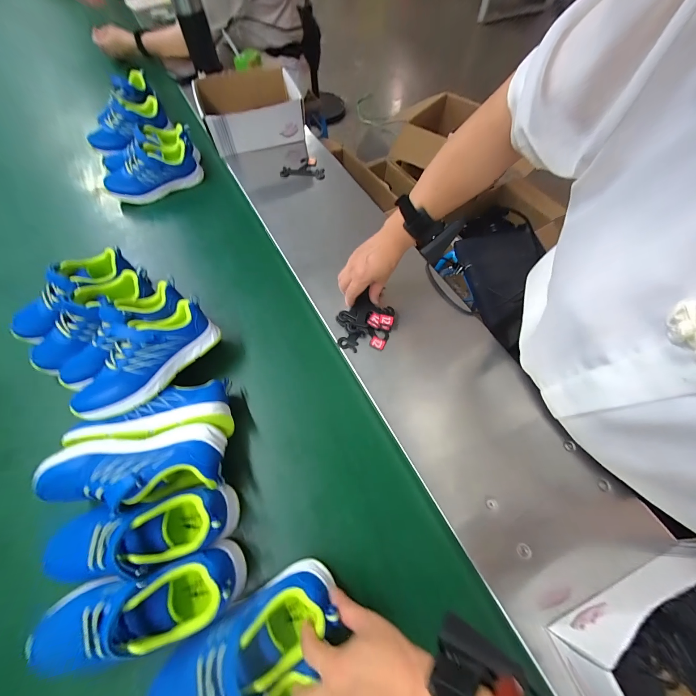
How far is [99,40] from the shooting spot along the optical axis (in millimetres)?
990

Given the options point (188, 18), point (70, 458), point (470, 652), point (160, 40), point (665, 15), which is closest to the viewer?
point (665, 15)

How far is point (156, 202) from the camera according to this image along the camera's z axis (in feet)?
2.21

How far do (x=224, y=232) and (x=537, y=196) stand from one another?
4.223ft

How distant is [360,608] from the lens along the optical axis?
0.29 metres

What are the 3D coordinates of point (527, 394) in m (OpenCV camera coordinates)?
(0.296, 0.077, 0.485)

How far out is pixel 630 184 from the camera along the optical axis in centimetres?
17.9

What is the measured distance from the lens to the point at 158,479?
1.102ft

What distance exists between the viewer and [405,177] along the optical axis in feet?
4.96

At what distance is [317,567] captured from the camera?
0.36 metres

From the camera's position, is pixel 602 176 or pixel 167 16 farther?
pixel 167 16

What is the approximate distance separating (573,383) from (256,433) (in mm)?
401

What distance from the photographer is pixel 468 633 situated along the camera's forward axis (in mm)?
270

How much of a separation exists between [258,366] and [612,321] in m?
0.45

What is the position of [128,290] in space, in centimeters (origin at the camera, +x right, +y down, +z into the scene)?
(-37.0, -9.6, 49.5)

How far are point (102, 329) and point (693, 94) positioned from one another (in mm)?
606

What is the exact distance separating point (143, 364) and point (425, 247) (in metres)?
0.43

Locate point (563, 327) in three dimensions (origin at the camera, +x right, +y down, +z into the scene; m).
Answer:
(0.177, -0.017, 0.241)

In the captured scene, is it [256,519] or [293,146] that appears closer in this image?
[256,519]

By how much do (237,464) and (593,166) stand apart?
19.72 inches

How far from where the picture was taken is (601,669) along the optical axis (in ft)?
0.85

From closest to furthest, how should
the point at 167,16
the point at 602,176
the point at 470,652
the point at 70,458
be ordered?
the point at 602,176 < the point at 470,652 < the point at 70,458 < the point at 167,16

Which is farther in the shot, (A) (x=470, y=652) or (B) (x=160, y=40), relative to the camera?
(B) (x=160, y=40)
